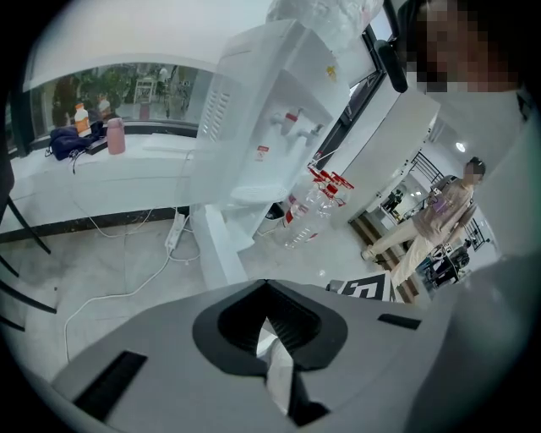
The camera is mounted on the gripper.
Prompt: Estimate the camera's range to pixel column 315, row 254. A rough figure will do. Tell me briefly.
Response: Roughly 41 in.

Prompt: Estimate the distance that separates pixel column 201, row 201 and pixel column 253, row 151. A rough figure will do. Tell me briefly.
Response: 10 in

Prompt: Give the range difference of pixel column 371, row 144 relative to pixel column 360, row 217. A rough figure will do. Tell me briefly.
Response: My estimate is -41 in.

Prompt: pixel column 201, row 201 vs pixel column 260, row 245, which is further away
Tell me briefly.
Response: pixel column 260, row 245

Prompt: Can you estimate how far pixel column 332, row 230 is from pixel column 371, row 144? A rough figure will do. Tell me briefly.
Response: Roughly 42 in in a straight line.

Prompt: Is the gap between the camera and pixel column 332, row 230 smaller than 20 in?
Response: no

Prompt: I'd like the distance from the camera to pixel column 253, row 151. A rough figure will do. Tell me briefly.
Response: About 11 in.

